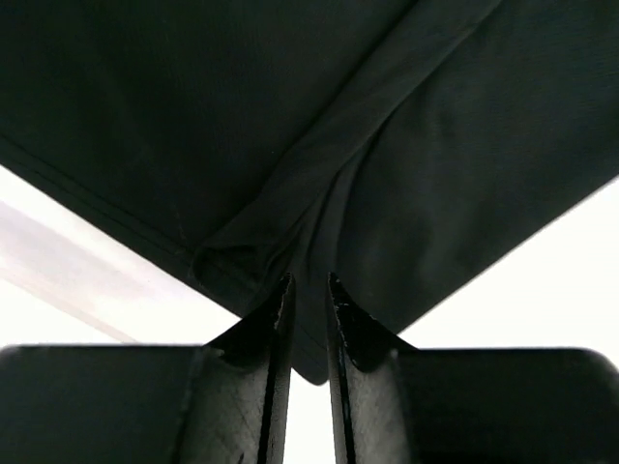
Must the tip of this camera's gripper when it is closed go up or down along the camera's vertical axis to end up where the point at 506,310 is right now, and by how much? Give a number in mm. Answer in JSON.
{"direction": "down", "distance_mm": 22}

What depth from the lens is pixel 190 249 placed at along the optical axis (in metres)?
0.174

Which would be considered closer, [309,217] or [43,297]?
[309,217]

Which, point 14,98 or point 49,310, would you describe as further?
point 49,310

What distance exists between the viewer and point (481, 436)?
30 mm

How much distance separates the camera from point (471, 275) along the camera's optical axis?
0.575ft

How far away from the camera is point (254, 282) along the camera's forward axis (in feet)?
0.592

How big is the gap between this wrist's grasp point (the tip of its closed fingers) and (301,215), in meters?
0.028

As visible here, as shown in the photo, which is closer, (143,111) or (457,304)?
(143,111)

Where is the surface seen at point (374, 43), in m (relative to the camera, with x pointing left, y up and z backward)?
(-0.022, 0.065, -0.131)

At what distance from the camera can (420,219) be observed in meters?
0.163

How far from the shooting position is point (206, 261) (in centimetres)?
17.6

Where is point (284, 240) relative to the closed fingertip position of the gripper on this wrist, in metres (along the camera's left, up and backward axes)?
(0.009, 0.014, -0.017)

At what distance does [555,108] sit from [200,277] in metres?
0.163

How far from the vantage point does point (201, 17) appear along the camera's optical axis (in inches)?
5.07

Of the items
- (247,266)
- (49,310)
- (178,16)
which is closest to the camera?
(178,16)

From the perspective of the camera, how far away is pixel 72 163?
0.512ft

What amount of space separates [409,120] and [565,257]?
99 millimetres

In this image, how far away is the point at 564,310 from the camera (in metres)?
0.184

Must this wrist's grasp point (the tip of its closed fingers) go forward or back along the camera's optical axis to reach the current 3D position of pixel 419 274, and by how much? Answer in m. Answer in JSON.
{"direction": "forward", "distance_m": 0.028}

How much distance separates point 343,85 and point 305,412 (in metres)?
0.190

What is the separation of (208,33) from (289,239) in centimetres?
8.5

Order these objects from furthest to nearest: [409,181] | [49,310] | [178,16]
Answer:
[49,310] → [409,181] → [178,16]

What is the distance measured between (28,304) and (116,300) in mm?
48

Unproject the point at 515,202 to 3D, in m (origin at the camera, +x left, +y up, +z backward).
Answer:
(-0.084, 0.012, -0.153)

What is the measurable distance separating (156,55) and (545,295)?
0.652 ft

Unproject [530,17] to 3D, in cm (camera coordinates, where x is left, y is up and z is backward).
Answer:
(-7.3, 7.1, -12.4)
